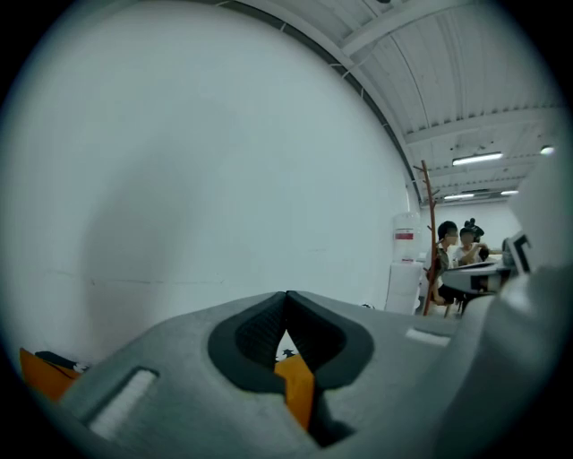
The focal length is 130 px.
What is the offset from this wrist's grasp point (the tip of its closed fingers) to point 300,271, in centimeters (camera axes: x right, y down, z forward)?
(3.9, 9.9, 33.5)

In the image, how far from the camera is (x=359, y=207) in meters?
0.709

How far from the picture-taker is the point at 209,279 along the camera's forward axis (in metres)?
0.287

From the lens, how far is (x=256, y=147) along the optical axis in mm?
372

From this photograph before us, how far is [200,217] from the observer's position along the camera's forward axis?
0.286 metres

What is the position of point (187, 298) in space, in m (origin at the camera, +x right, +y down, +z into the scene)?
(-0.232, 0.168, 0.253)

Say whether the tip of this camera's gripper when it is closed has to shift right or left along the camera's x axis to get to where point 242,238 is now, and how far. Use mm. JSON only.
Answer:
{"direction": "left", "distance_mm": 123}

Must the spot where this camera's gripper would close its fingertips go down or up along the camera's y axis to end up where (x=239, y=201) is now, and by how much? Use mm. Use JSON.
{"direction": "up", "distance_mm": 120}

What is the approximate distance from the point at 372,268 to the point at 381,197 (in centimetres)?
58.4

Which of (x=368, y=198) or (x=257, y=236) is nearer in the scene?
(x=257, y=236)

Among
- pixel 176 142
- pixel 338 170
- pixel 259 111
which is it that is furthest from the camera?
pixel 338 170

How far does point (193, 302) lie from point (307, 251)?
14.67 inches

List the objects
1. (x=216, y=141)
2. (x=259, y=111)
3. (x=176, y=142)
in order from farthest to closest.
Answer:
1. (x=259, y=111)
2. (x=216, y=141)
3. (x=176, y=142)

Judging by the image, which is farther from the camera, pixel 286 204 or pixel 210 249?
pixel 286 204

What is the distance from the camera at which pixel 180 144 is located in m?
0.252

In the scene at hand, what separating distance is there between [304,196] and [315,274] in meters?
0.292

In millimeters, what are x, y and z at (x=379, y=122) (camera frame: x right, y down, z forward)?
(1248, -1406, 1336)

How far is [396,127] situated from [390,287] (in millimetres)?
2222

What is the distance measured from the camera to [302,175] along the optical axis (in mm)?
470

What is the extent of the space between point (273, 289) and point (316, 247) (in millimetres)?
216

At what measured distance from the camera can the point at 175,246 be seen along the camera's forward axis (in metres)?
0.250

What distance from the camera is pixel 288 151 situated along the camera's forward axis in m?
0.441

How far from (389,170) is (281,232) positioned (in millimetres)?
1587

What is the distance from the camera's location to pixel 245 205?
0.350 metres

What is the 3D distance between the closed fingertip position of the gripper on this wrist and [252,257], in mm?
265

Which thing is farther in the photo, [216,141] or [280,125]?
[280,125]

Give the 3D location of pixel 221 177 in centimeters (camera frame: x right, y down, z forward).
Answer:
(-16.6, -12.4, 31.5)
